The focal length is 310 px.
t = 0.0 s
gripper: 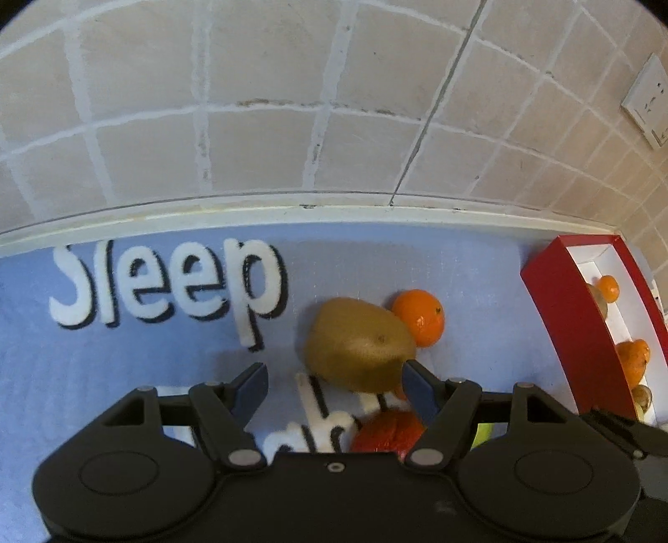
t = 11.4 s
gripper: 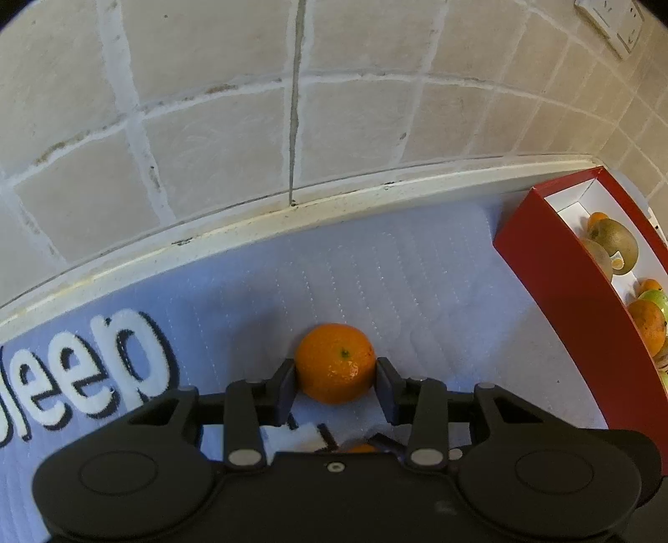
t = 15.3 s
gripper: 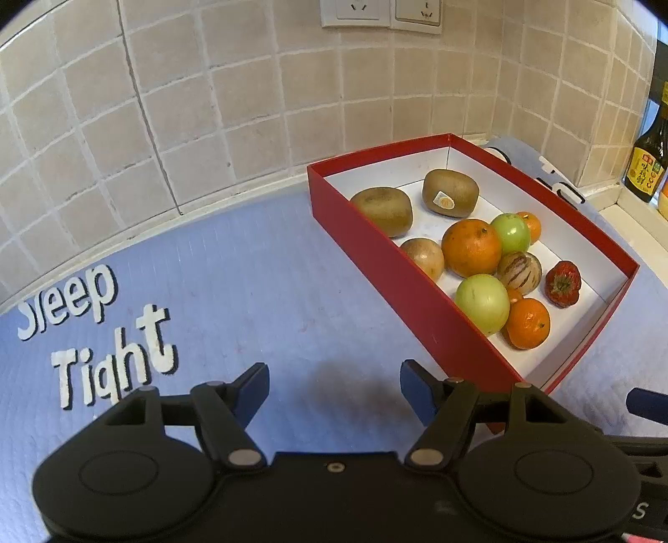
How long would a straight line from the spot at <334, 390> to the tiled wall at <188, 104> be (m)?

0.306 m

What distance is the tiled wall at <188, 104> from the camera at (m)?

0.252 m

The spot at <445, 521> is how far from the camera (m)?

0.041 m

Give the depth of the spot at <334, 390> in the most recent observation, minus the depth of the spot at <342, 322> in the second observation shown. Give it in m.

0.041 m

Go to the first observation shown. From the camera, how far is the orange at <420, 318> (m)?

0.197 m

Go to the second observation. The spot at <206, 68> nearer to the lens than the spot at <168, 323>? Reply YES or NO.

YES

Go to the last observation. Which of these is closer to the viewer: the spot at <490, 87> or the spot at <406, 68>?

the spot at <406, 68>

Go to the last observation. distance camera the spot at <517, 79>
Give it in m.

0.337 m

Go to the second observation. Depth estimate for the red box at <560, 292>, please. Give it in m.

0.184 m

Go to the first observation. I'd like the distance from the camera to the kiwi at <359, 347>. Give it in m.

0.163 m

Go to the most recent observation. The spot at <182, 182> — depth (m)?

0.313 m

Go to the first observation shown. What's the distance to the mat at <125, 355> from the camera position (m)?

0.158 m

